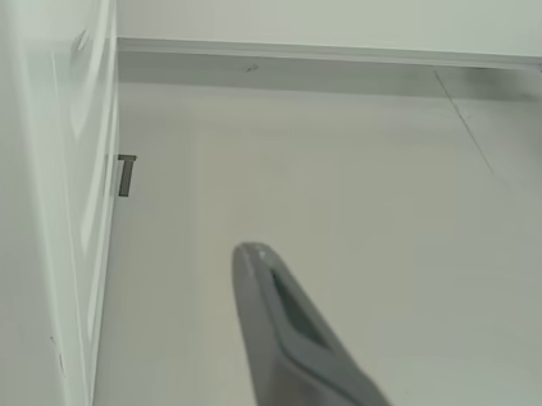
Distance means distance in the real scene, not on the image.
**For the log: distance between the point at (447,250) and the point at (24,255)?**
Approx. 532 mm

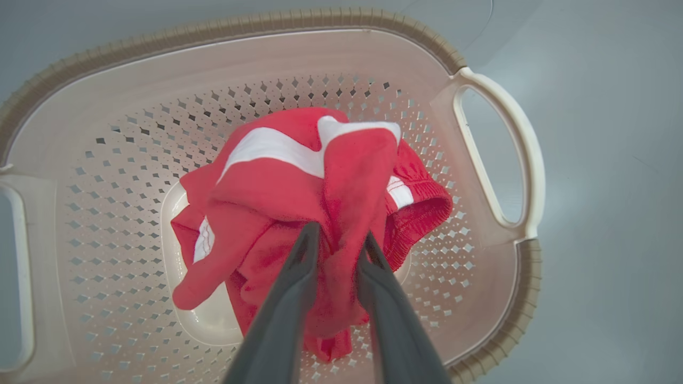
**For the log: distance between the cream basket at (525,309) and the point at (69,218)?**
Approx. 276 mm

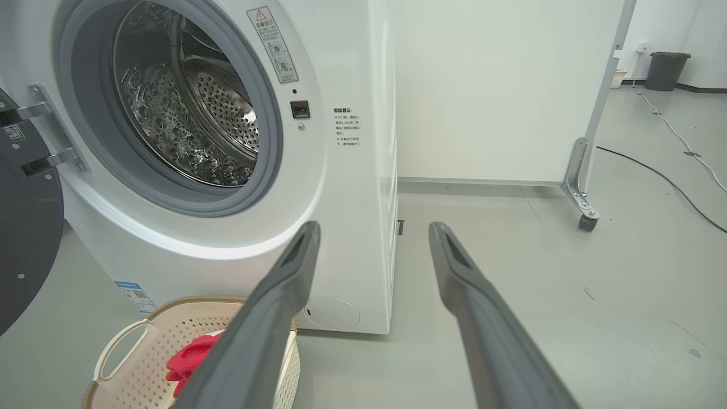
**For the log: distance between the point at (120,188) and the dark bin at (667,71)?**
Approx. 3433 mm

